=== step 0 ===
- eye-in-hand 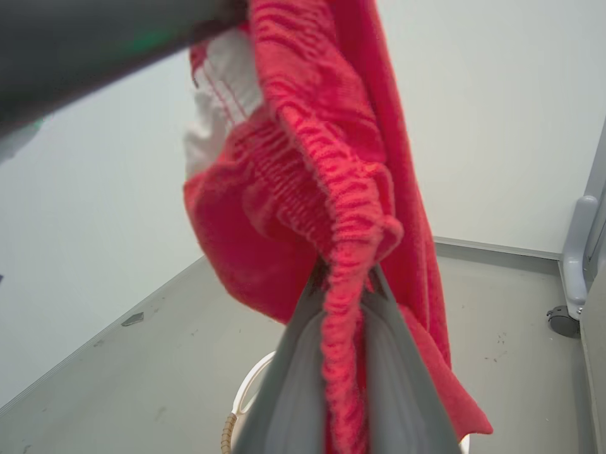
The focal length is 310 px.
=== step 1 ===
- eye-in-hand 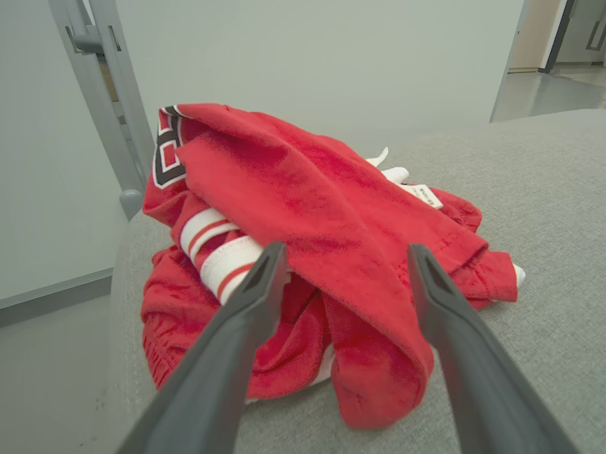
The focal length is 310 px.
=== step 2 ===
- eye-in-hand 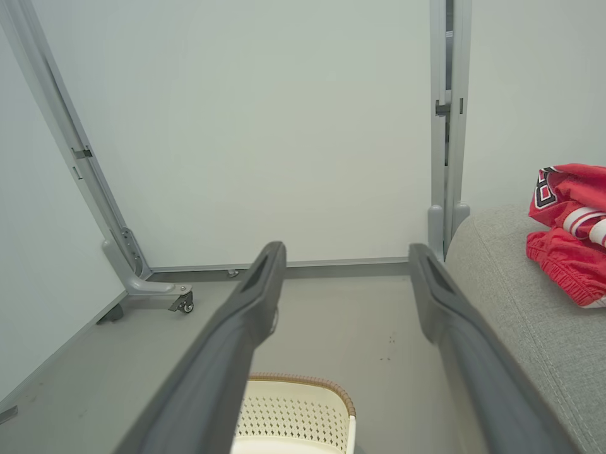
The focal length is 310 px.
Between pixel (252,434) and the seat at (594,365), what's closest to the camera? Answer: The seat at (594,365)
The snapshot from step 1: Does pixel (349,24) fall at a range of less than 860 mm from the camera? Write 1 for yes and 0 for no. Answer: 1
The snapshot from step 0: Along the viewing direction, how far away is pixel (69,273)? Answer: Around 676 mm
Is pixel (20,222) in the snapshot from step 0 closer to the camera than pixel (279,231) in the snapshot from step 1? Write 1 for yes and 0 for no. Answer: 0
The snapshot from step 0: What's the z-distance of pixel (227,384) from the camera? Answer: Around 657 mm
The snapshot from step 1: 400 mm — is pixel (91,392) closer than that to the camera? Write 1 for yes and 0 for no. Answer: 0
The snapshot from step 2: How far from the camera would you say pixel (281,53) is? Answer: Around 720 mm
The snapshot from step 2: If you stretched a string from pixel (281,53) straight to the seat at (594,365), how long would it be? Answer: Around 772 mm
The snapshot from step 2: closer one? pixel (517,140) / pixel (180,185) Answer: Pixel (517,140)
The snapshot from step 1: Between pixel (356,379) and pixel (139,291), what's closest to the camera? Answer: Pixel (356,379)
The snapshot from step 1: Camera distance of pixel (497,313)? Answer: Around 188 mm
